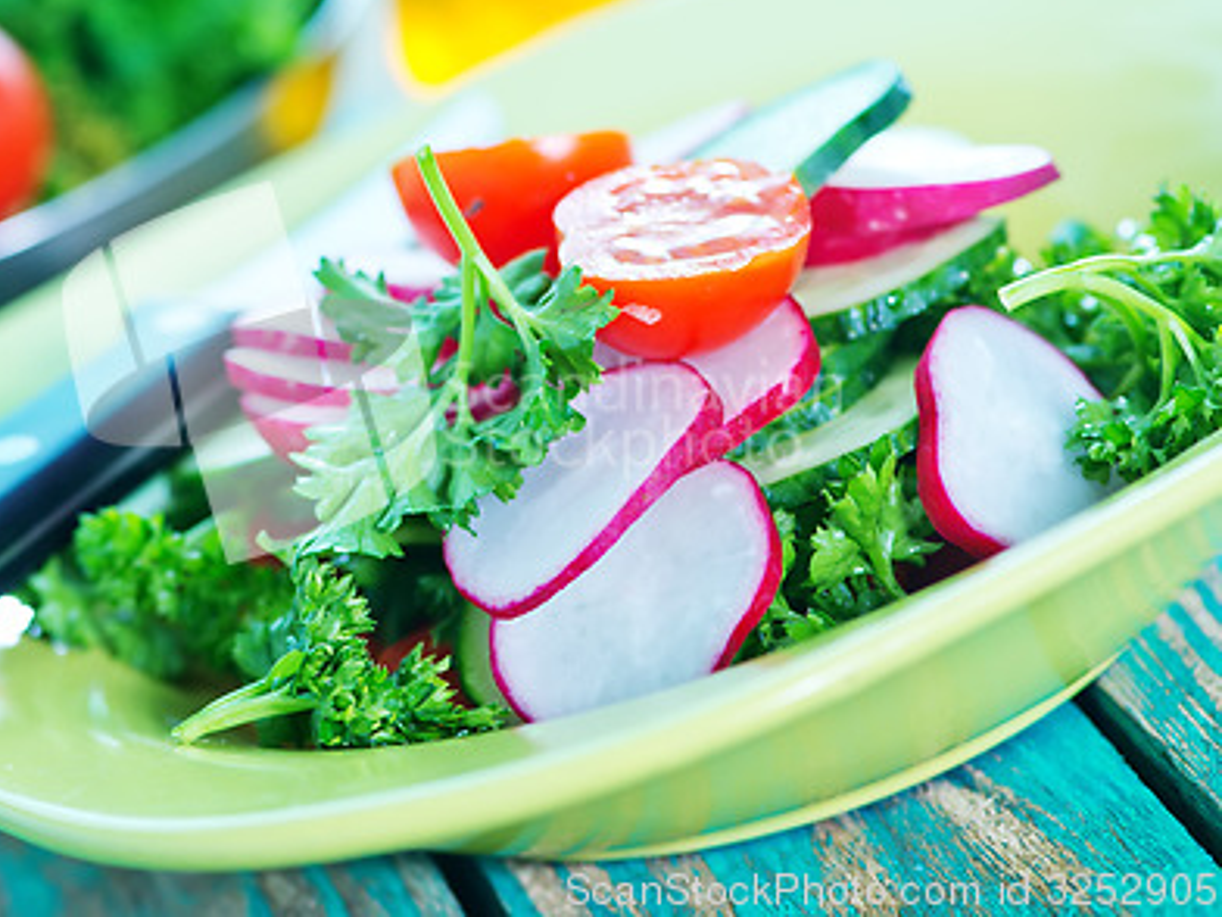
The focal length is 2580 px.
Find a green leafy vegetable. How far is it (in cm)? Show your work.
Pixel: (437, 391)
Edges: (325, 553), (540, 254)
Size in the image = √((540 − 325)² + (553 − 254)²) = 368 px
Actual size ≈ 3.9 cm
Depth = focal length × actual size / size in the image = 2580 × 3.9 / 368 = 27.3 cm
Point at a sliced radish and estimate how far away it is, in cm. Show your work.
Pixel: (649, 603)
Edges: (509, 703), (768, 513)
Size in the image = √((768 − 509)² + (703 − 513)²) = 321 px
Actual size ≈ 3.4 cm
Depth = focal length × actual size / size in the image = 2580 × 3.4 / 321 = 27.3 cm
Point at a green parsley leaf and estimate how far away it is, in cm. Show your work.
Pixel: (344, 678)
Edges: (179, 725), (503, 712)
Size in the image = √((503 − 179)² + (725 − 712)²) = 324 px
Actual size ≈ 3.5 cm
Depth = focal length × actual size / size in the image = 2580 × 3.5 / 324 = 27.9 cm
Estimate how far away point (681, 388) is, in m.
0.277
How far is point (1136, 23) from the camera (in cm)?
34.9
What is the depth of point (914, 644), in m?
0.243
